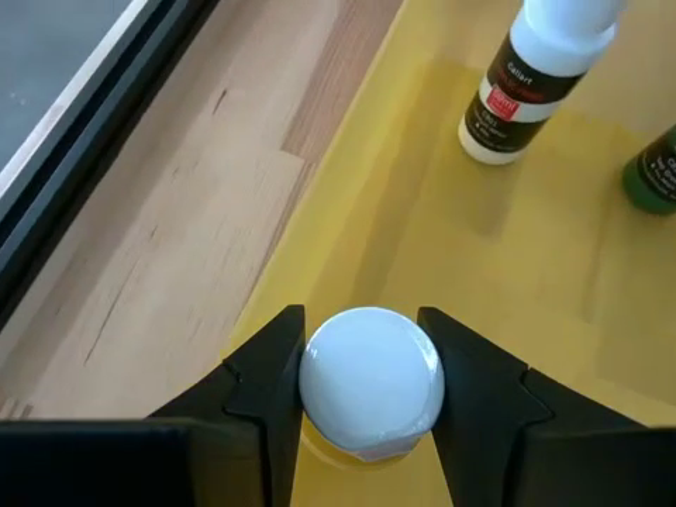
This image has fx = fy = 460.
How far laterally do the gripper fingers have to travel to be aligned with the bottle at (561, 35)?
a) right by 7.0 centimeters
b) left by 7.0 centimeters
a
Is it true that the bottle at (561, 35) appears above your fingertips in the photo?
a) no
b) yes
b
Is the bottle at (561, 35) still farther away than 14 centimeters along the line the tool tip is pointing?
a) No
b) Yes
a
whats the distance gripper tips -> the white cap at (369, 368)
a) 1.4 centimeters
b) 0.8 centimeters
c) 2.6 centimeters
c
